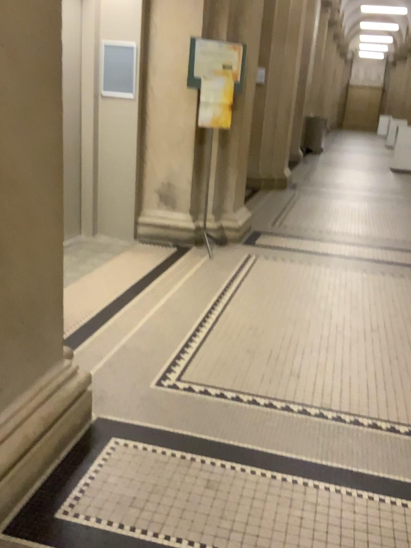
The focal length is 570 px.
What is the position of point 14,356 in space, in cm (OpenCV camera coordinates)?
(-66, 29, 198)

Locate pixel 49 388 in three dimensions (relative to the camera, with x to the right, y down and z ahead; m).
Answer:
(-0.60, 0.44, 2.19)

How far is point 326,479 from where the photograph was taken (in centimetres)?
219

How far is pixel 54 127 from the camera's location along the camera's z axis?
2.02 m

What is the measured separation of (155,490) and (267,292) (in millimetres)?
2323

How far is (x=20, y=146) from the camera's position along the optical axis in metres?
1.82

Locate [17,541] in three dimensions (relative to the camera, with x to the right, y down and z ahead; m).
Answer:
(-0.59, 0.84, 1.79)

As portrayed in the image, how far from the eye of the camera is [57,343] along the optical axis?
2.31 metres

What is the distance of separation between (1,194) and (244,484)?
4.40 ft

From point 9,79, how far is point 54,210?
1.73 feet

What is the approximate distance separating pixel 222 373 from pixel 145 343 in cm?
52

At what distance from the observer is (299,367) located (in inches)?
121

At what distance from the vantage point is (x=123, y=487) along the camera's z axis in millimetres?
2062

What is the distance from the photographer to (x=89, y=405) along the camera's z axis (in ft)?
8.21

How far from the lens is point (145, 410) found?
2.57 meters

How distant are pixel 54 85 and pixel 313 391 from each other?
6.08ft

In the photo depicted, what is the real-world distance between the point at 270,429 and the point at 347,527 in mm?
618

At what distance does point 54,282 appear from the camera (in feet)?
7.20
